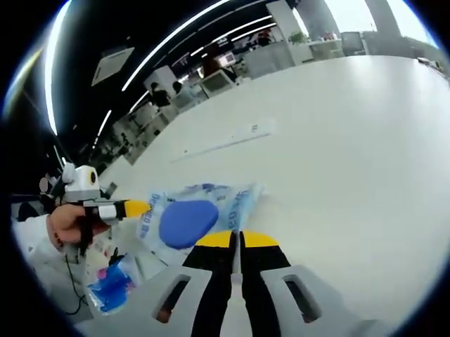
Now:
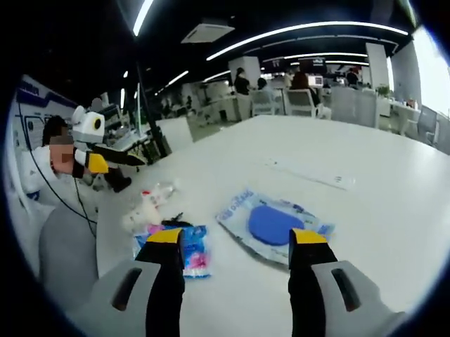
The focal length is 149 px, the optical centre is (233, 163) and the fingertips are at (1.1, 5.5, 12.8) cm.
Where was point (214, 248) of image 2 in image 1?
[138, 273]
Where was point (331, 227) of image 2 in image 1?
[252, 190]
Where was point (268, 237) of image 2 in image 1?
[179, 240]
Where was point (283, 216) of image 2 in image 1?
[191, 206]
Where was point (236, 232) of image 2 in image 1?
[152, 246]
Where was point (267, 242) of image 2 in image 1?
[179, 247]
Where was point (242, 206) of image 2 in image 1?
[153, 214]
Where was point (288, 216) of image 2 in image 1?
[197, 203]
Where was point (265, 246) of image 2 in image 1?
[178, 252]
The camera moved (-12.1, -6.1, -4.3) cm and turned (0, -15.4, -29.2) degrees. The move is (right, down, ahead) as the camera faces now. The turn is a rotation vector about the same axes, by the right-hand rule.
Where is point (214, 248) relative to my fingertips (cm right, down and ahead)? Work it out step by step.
Same point in image 1: (138, 273)
Lens distortion: too large to triangulate
Depth by eye ≈ 23.3 cm
Right of the camera ≈ -3.3 cm
Down from the camera ≈ 15.2 cm
From the fingertips = (right, down, depth) - fingertips = (-3.3, 15.2, 23.3) - (1.1, 5.5, 12.8) = (-4.4, 9.7, 10.5) cm
Between the fingers? no
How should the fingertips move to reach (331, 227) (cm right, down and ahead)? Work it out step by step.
Same point in image 1: (252, 190)
Lens distortion: too large to triangulate
Depth by eye ≈ 18.6 cm
Right of the camera ≈ 15.9 cm
Down from the camera ≈ 10.5 cm
From the fingertips = (right, down, depth) - fingertips = (15.9, 10.5, 18.6) - (1.1, 5.5, 12.8) = (14.8, 5.0, 5.8) cm
Between the fingers? no
